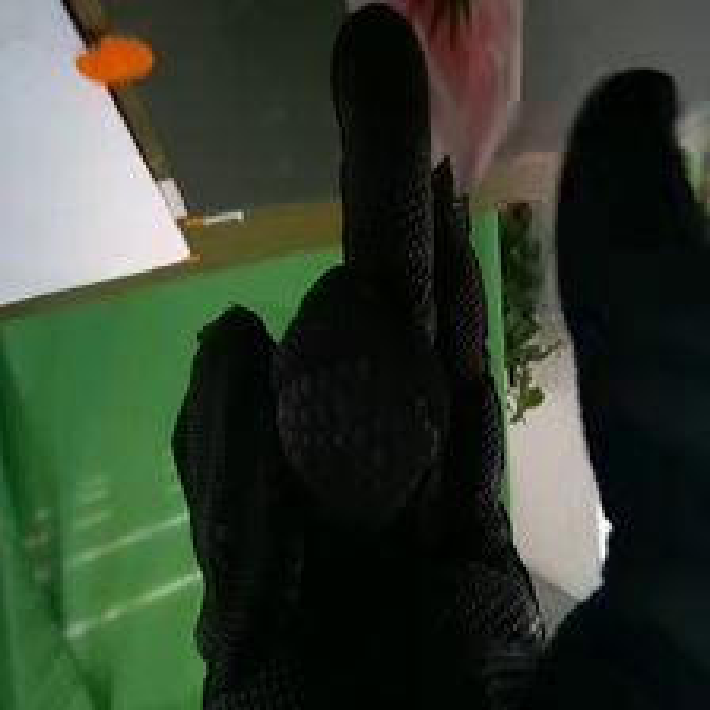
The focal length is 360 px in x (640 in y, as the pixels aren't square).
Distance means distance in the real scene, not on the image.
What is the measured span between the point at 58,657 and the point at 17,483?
0.923ft

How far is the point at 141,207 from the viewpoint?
18.6cm

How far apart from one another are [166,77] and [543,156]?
30.3 cm

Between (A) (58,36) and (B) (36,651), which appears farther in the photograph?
(B) (36,651)

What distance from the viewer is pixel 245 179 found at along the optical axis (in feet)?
0.627

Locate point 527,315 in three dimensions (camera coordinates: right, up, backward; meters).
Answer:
(1.381, 0.170, -2.908)

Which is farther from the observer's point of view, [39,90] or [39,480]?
[39,480]

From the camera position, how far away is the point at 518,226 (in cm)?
288.4

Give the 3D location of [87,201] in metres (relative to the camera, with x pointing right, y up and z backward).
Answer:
(-0.126, 0.040, -0.165)

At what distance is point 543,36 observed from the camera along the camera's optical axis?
0.164m

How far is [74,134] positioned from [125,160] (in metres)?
0.021

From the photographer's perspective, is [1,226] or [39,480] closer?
[1,226]

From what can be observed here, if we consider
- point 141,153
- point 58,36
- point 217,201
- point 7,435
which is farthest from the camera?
point 7,435

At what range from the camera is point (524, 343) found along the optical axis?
2.895 m

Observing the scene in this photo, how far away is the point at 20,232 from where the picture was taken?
0.568ft

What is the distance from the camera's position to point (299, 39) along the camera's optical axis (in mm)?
118

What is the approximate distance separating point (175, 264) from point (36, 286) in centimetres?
8.4

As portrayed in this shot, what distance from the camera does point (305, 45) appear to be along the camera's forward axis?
0.397ft

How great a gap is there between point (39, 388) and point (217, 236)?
102.5 centimetres

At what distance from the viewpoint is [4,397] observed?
92.1cm

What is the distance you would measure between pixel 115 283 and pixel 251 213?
0.411 feet

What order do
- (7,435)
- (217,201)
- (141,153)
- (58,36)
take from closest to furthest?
(58,36) < (141,153) < (217,201) < (7,435)

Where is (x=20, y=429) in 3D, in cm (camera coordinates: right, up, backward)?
(-88.4, -11.4, -93.0)
